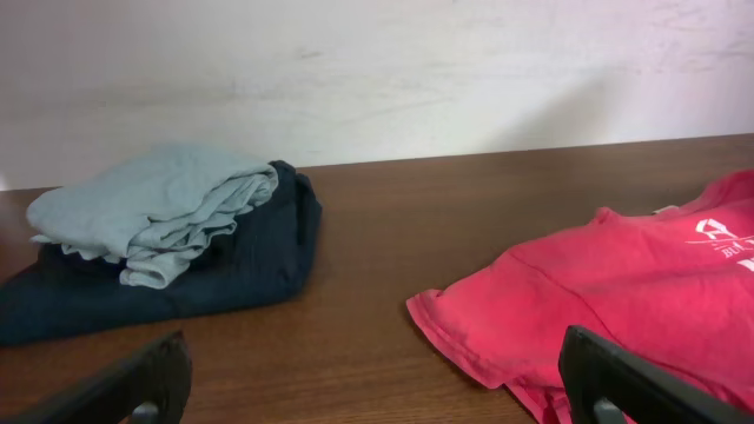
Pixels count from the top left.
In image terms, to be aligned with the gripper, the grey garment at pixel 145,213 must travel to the right.
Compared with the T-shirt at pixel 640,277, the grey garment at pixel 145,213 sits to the left in the photo.
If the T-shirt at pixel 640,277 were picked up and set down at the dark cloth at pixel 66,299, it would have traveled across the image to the left.
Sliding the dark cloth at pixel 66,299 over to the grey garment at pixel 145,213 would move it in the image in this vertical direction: up.
